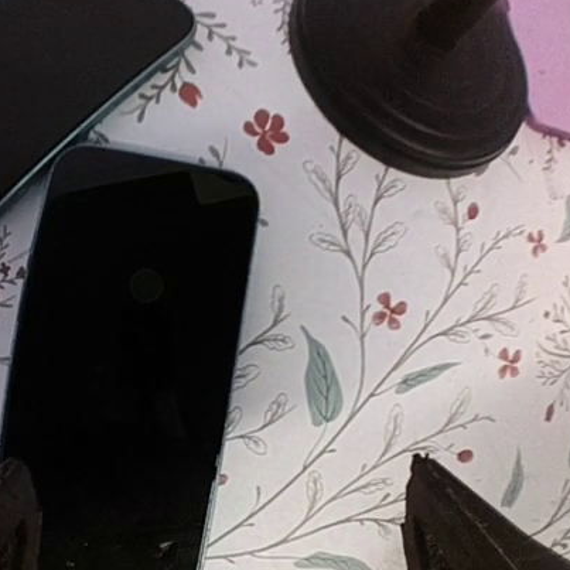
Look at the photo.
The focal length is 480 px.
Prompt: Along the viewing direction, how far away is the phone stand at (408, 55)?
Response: 166 mm.

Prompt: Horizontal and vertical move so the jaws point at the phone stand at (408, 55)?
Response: Right by 72 mm; up by 82 mm.

